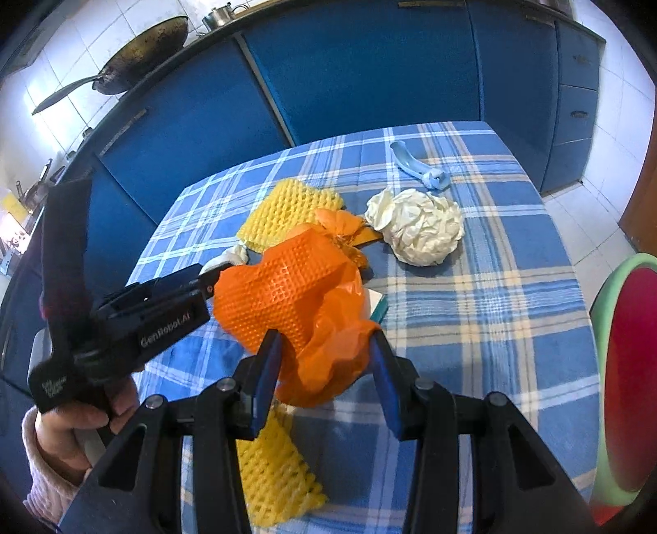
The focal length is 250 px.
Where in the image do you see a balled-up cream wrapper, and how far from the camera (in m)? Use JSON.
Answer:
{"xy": [419, 226], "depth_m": 0.139}

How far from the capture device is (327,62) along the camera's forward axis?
33.4cm

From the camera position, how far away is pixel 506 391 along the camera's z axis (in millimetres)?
106

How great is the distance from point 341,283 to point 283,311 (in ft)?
0.106

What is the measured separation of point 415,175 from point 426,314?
0.145m

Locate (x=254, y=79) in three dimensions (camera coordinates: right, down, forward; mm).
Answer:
(-129, -341, 336)

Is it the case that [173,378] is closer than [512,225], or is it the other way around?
[512,225]

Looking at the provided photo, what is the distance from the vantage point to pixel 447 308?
14.8 centimetres

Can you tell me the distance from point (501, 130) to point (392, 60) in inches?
14.93

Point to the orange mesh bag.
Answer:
(299,304)

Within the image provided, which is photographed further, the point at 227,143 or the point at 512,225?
the point at 227,143

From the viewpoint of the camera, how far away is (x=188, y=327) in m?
0.121

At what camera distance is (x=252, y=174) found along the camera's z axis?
33.6cm

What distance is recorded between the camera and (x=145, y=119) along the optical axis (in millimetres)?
320

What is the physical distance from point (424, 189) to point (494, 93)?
1.687ft

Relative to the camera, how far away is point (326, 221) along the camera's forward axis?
192 mm

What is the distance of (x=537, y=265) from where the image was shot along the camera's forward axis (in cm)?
13.8

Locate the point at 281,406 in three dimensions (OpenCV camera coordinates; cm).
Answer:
(-2.9, 8.8, 14.5)

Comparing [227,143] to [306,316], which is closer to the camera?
[306,316]
